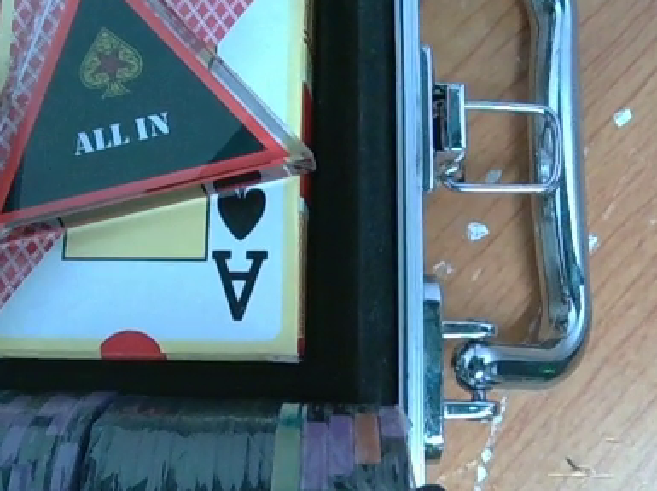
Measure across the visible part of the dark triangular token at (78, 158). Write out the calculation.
Actual size ≈ 4.8 cm
Edge pixels: (14, 222), (192, 48)
Apparent size = sqrt((192 - 14)^2 + (222 - 48)^2) = 249 px
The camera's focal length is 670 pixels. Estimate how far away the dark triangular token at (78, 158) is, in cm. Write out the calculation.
Distance = focal length * actual size / apparent size = 670 * 4.8 / 249 = 12.9 cm
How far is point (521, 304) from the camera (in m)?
0.154
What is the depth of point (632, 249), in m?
0.154
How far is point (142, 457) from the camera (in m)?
0.114
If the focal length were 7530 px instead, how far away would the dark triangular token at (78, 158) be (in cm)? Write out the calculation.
Distance = focal length * actual size / apparent size = 7530 * 4.8 / 249 = 145.2 cm
